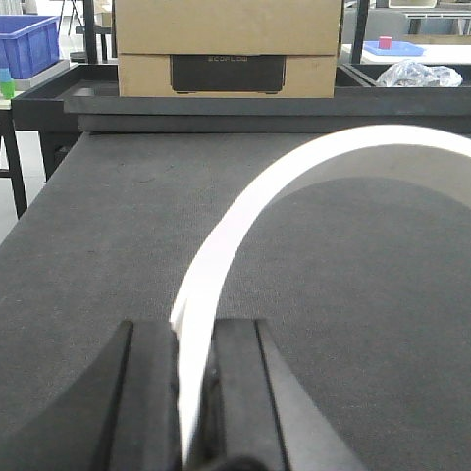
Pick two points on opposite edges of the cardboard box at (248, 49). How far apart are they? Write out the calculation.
Physical span ≈ 44.9 cm
Opposite edges: (118, 49), (338, 49)
Span in the image = 338 - 118 = 220 px
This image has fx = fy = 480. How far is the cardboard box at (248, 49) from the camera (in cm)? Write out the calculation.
Distance = focal length * physical span / span in the image = 480 * 44.9 / 220 = 98.0 cm
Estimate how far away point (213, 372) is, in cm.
8.4
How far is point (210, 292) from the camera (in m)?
0.103
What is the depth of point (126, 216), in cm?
71.6
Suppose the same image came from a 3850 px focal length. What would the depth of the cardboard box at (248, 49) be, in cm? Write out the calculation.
Distance = focal length * physical span / span in the image = 3850 * 44.9 / 220 = 785.8 cm
